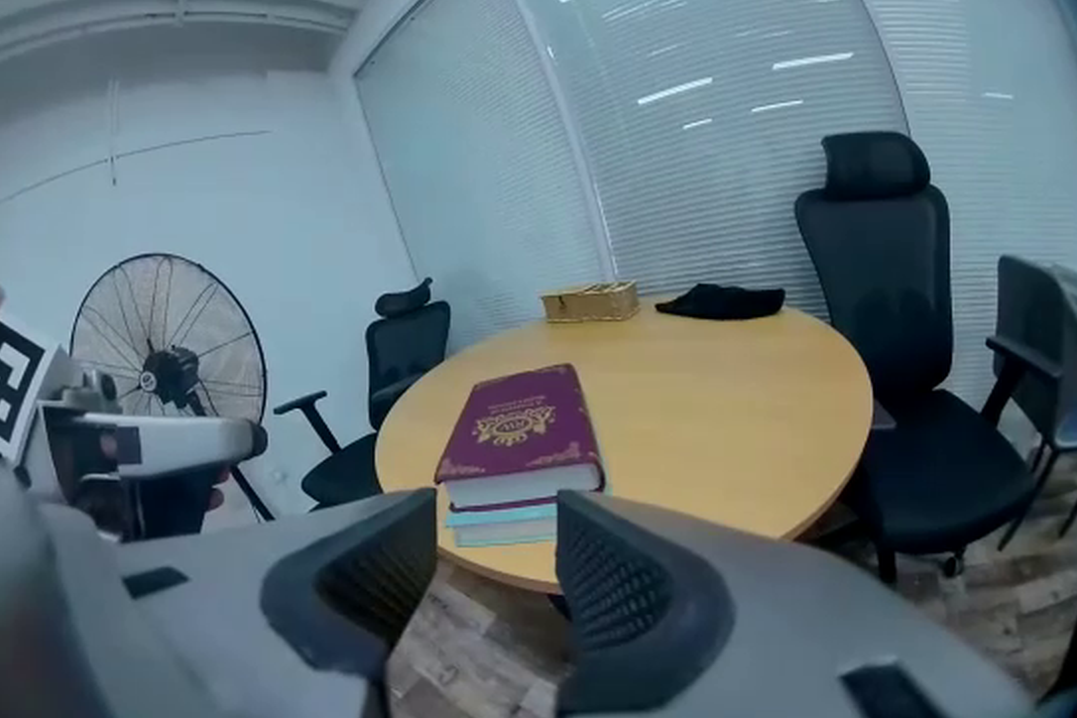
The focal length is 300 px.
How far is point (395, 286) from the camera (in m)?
1.583
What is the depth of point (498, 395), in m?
0.404
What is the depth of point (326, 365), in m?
1.379
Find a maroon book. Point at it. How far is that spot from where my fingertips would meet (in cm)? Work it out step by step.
Where the fingertips would meet: pixel (483, 482), depth ~ 10.7 cm
Maroon book: pixel (522, 443), depth ~ 29.1 cm
Ahead = object depth - fingertip depth = 29.1 - 10.7 = 18.4 cm
Right of the fingertips ~ 2.7 cm
Down from the fingertips ~ 4.9 cm
Total distance = sqrt(ahead**2 + right**2 + down**2) = sqrt(18.4**2 + 2.7**2 + 4.9**2) = 19.2 cm
